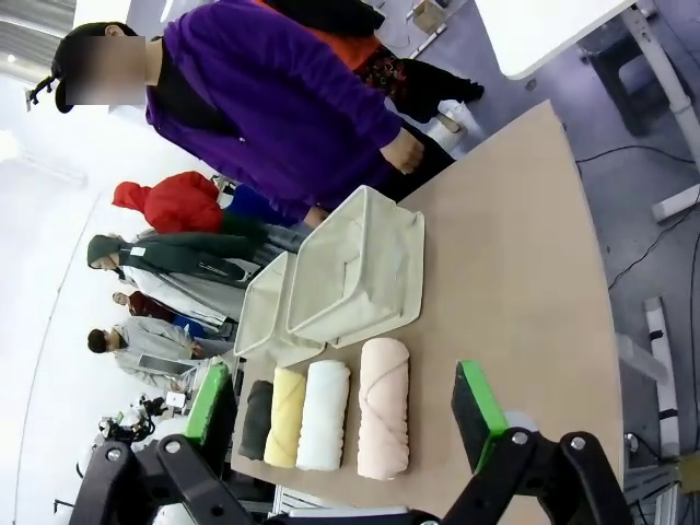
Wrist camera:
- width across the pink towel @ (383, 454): 2.7 inches
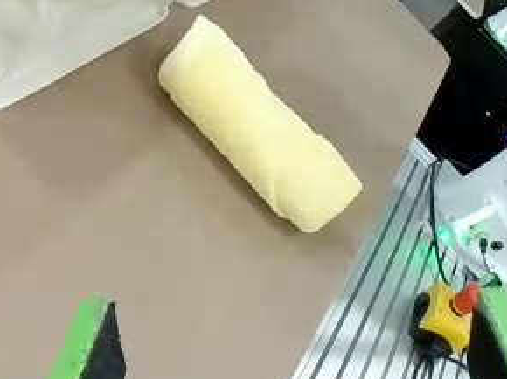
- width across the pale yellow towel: 2.7 inches
